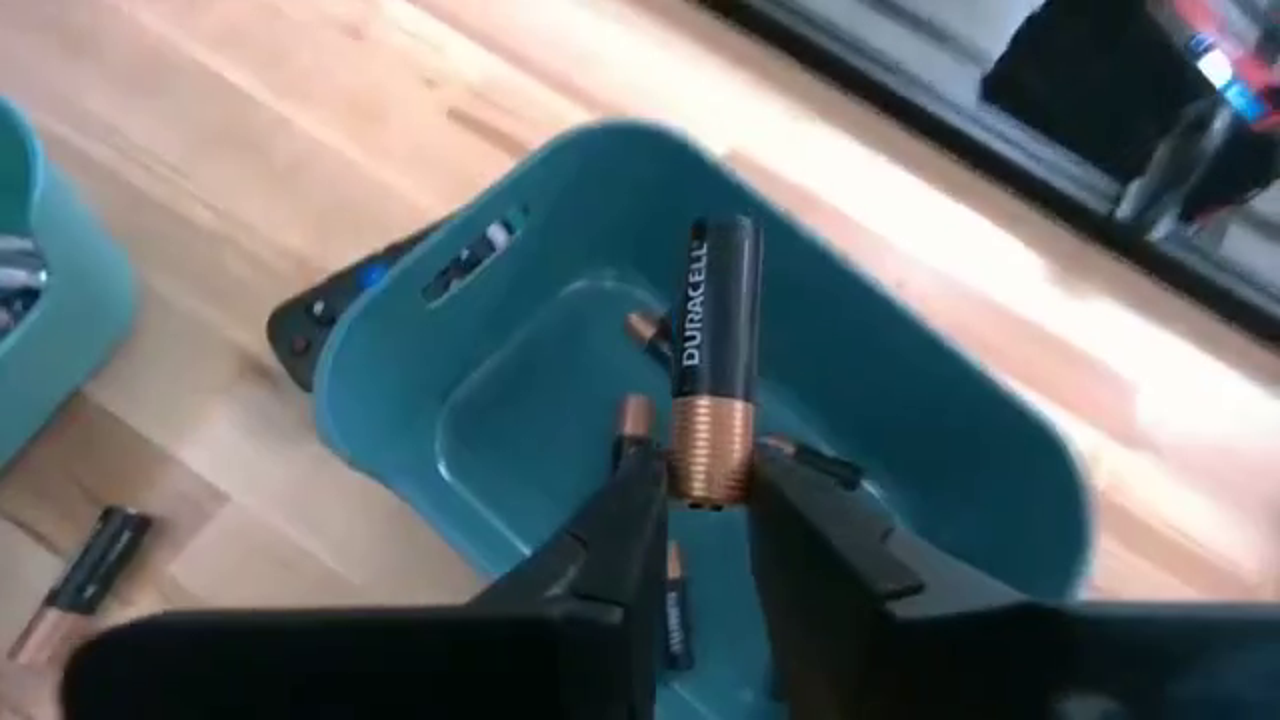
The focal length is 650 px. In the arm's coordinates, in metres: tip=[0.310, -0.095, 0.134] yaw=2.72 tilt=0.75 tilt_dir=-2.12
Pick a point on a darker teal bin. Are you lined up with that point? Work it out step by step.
Darker teal bin: at (473, 383)
Going straight down, the gripper lands at: (715, 473)
Error right in the image ≈ -0.064 m
Error up in the image ≈ 0.063 m
Image right, in the arm's axes = (cos(yaw), sin(yaw)) = (cos(2.72), sin(2.72)) = (-0.912, 0.409)
Image up, in the arm's axes = (-sin(yaw), cos(yaw)) = (-0.409, -0.912)
Move = error right * image right + error up * image up = -0.064 * (-0.912, 0.409) + 0.063 * (-0.409, -0.912) = (0.033, -0.084) m
Goal = tip + move = (0.310, -0.095) + (0.033, -0.084) = (0.343, -0.179) m
Length of the move = sqrt(0.033^2 + (-0.084)^2) = 0.090 m
Lined up (within 0.02 m)? 0.090 >= 0.02, so no
